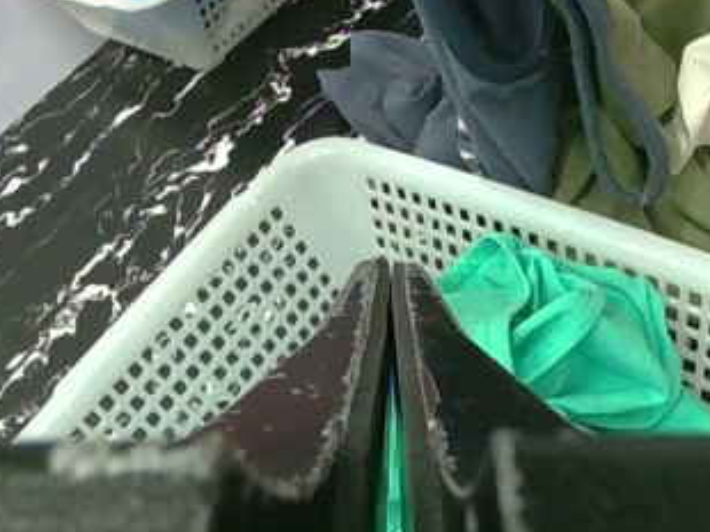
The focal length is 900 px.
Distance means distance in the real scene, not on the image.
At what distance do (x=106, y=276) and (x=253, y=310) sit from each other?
183 millimetres

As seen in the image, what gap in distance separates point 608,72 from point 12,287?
1.600ft

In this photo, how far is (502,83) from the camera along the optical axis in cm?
38.5

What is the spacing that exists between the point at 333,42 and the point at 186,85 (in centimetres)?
13.5

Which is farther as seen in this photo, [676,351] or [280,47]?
[280,47]

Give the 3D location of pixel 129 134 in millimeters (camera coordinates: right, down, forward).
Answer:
(-190, -112, 758)

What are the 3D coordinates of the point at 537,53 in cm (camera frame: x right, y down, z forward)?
(7.7, -9.0, 37.1)

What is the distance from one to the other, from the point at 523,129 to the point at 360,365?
326mm

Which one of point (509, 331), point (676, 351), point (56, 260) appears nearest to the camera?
point (509, 331)

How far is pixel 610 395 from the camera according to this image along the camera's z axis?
39.3 centimetres

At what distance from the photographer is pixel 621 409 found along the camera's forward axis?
39.2cm

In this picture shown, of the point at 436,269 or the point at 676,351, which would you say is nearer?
the point at 676,351

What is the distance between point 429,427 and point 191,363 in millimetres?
425

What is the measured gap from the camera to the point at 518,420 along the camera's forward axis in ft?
0.279

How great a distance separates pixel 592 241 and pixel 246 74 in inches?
16.95

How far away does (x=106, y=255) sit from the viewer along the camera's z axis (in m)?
0.672

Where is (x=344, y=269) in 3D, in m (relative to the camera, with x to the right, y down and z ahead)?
(-0.006, 0.001, 0.556)

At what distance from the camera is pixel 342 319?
0.117 meters

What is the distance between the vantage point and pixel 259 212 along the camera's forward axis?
504 mm

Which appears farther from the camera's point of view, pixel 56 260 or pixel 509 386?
pixel 56 260

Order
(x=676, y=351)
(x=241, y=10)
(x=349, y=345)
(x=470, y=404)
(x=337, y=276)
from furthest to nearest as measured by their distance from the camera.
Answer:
(x=241, y=10)
(x=337, y=276)
(x=676, y=351)
(x=349, y=345)
(x=470, y=404)

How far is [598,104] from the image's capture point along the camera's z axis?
38.8 cm

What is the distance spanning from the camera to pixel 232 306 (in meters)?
0.508
